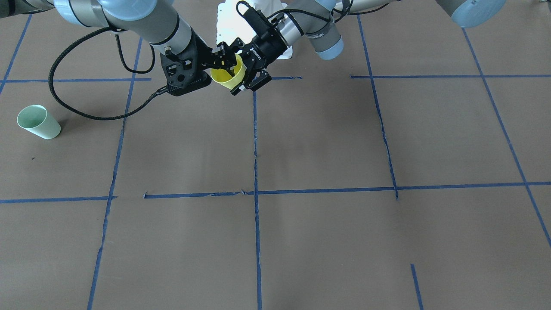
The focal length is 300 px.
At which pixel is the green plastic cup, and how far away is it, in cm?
(35, 118), 85.0 cm
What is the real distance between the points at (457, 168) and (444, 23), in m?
0.606
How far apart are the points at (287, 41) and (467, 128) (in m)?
0.670
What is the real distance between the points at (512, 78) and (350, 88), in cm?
59.3
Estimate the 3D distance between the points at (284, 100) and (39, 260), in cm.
79.5
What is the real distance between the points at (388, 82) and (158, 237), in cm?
86.4
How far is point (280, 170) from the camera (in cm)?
86.7
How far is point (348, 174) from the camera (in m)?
0.872
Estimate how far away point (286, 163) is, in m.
0.876
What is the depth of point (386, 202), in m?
0.841
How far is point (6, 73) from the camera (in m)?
0.962
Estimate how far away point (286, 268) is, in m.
0.756
